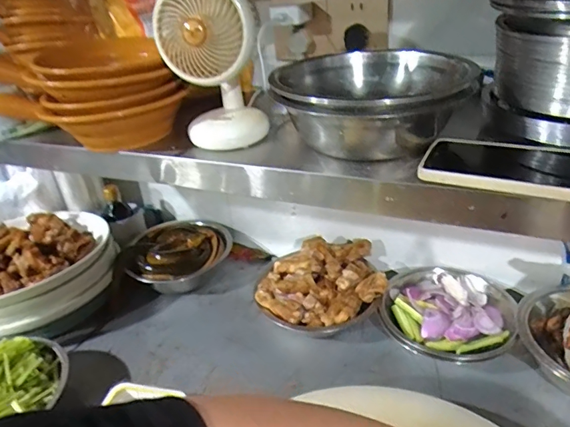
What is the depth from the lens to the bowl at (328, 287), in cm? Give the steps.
Edge pixels: (255, 287), (388, 286)
Actual size parallel to the image plane ≈ 21.6 cm
Apparent size = sqrt((388 - 255)^2 + (287 - 286)^2) = 133 px
Focal length ≈ 440 px
Distance from the camera = focal length * actual size / apparent size = 440 * 21.6 / 133 = 71.5 cm
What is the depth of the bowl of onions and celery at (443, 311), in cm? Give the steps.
Edge pixels: (382, 299), (516, 333)
Actual size parallel to the image plane ≈ 20.9 cm
Apparent size = sqrt((516 - 382)^2 + (333 - 299)^2) = 138 px
Distance from the camera = focal length * actual size / apparent size = 440 * 20.9 / 138 = 66.6 cm
